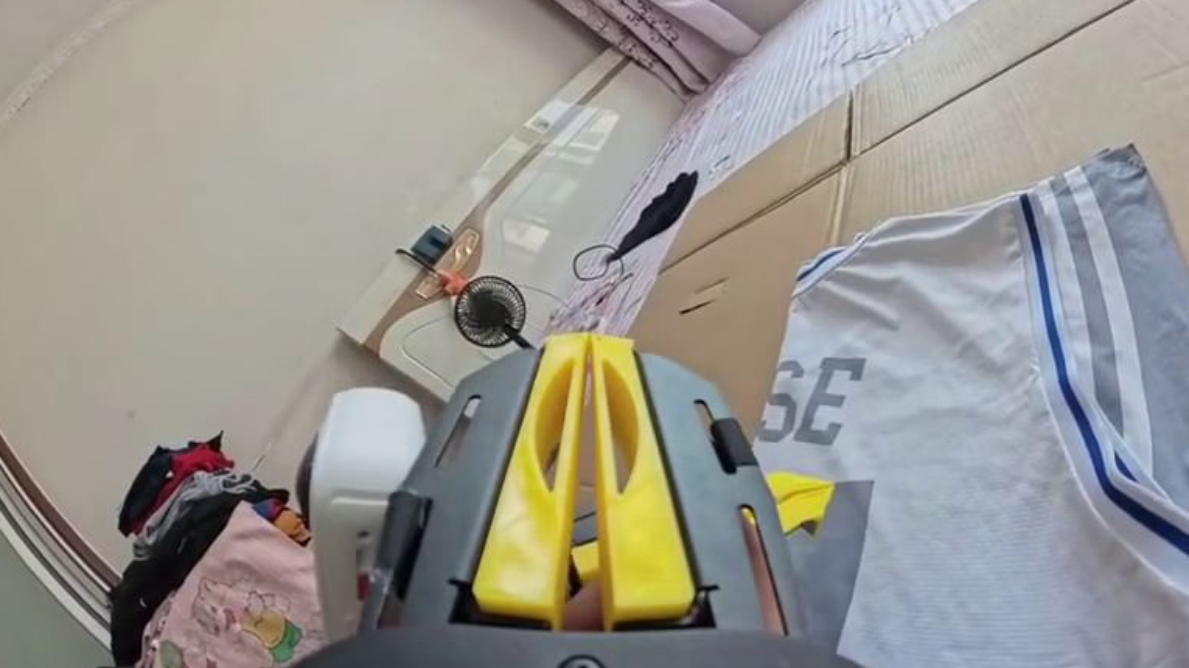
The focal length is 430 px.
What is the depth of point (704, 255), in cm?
101.2
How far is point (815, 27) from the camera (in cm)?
147.5
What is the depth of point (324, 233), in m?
1.786
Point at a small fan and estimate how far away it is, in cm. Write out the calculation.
Pixel: (488, 313)
Endpoints: (454, 312), (526, 312)
Size in pixels = 526 - 454 = 72 px
True size: about 24.2 cm
Depth = focal length * true size / size in pixels = 430 * 24.2 / 72 = 144.5 cm
